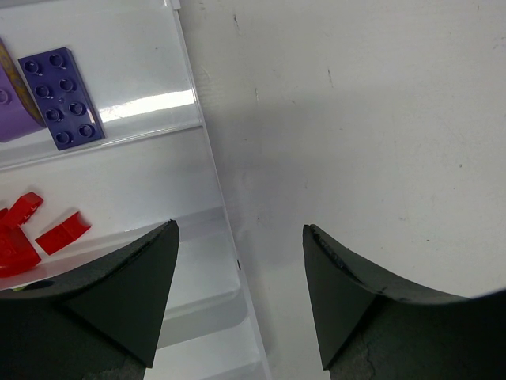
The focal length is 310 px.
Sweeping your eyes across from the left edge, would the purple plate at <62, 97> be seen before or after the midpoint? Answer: before
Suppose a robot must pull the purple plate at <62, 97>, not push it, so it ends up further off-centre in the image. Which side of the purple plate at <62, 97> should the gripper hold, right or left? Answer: left
